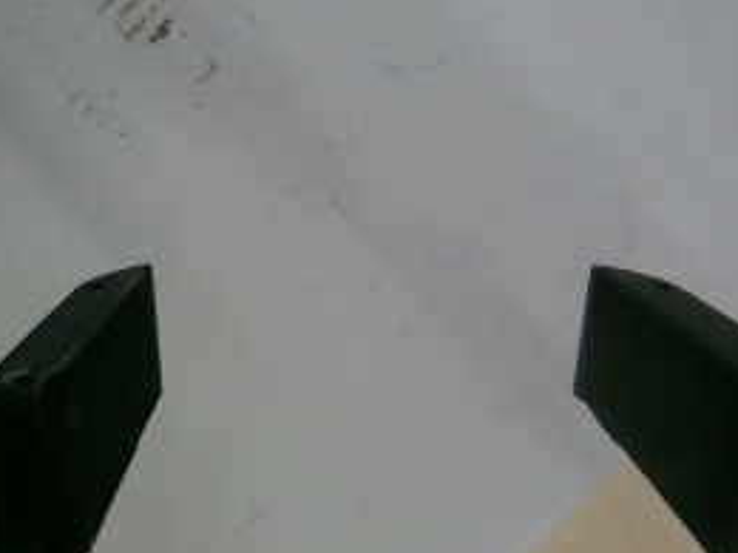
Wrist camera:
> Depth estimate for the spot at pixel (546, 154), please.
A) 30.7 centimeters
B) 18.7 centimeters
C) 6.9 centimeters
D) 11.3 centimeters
A) 30.7 centimeters
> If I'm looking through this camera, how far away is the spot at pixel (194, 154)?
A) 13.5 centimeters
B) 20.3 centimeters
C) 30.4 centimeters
C) 30.4 centimeters
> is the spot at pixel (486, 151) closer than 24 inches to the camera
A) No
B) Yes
B) Yes
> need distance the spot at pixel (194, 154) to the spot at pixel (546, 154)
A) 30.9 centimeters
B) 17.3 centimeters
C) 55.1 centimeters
B) 17.3 centimeters
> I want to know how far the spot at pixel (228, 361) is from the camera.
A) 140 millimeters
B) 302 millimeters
B) 302 millimeters
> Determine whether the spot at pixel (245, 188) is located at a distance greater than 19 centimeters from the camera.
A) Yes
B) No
A) Yes
